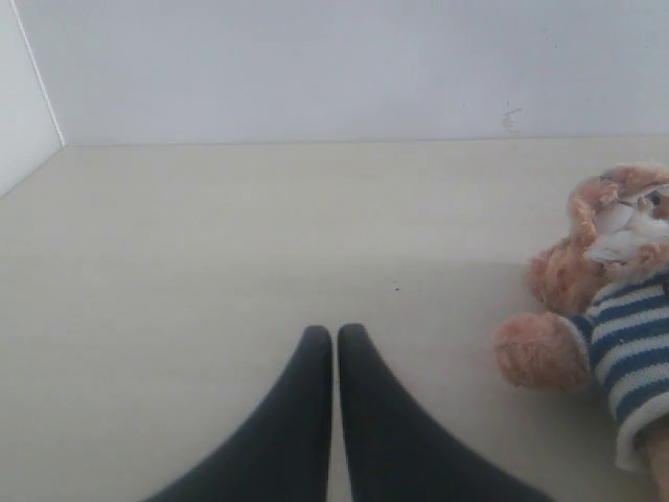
<question>Sideways, where's the teddy bear at pixel (617, 314) compared to the fingertips in cm?</question>
<answer>15.8 centimetres right</answer>
<question>Tell me the distance between the camera and the teddy bear at pixel (617, 314). (Unit: cm)</question>
<answer>about 29.2 centimetres</answer>
